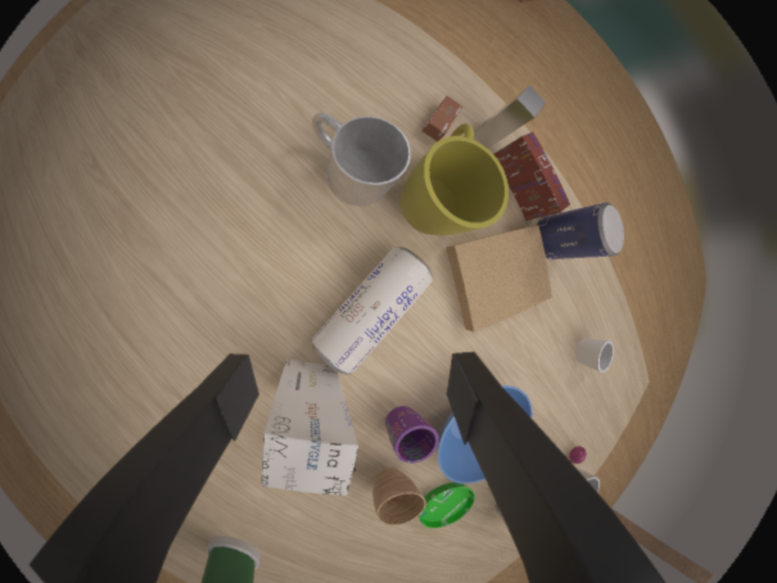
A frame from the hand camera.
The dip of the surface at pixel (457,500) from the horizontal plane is 1°.
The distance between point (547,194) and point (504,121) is 10.5 centimetres.
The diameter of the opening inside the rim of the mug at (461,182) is 8.0 centimetres.
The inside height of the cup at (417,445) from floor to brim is 5.7 centimetres.
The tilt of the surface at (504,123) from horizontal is 90°.
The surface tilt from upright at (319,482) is 90°.
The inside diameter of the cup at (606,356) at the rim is 4.6 centimetres.
